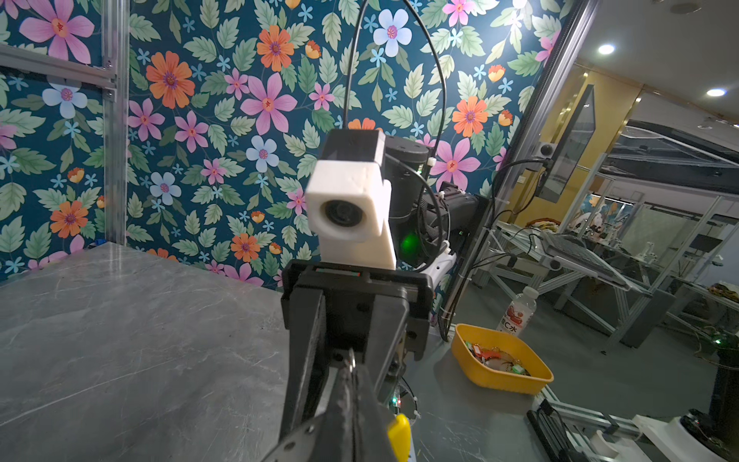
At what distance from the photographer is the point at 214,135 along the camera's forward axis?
693mm

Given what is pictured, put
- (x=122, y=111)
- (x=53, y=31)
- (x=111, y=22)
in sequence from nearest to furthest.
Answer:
(x=53, y=31)
(x=111, y=22)
(x=122, y=111)

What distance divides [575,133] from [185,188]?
3.178ft

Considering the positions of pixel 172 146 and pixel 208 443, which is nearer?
pixel 208 443

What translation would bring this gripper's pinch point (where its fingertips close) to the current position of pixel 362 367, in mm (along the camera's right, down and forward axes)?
(3, -8, -6)

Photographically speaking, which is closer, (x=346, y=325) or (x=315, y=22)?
(x=346, y=325)

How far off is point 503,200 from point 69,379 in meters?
0.932

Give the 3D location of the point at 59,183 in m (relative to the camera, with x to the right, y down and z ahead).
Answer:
(-0.680, -0.110, 0.595)

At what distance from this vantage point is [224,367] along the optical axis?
494mm

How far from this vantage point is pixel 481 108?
0.648 meters

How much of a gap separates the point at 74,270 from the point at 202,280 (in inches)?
10.30

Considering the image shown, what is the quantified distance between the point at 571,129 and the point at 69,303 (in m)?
1.041

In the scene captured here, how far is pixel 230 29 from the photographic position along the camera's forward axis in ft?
2.022

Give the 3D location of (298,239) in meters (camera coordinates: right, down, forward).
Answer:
(-0.170, 0.016, 0.780)

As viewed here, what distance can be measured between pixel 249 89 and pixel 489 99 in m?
0.603

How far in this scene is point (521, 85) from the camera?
0.630 metres

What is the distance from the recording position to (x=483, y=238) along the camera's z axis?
2.343 feet

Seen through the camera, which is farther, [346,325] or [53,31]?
[53,31]

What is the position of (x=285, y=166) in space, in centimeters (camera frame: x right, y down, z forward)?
(-19.1, -17.5, 71.4)

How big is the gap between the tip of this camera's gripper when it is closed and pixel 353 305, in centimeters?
7.8

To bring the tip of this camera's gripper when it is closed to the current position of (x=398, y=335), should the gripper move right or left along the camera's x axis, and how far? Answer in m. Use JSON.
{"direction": "right", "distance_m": 0.026}

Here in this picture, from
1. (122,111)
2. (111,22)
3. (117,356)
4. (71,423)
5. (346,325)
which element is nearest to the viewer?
(346,325)

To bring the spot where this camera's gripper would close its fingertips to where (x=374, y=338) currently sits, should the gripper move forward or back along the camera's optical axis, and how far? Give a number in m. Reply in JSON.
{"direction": "forward", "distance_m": 0.054}

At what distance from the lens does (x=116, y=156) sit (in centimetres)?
69.4

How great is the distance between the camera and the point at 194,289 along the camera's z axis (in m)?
0.657

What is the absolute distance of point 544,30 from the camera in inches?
23.38

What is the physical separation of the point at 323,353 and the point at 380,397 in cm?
4.4
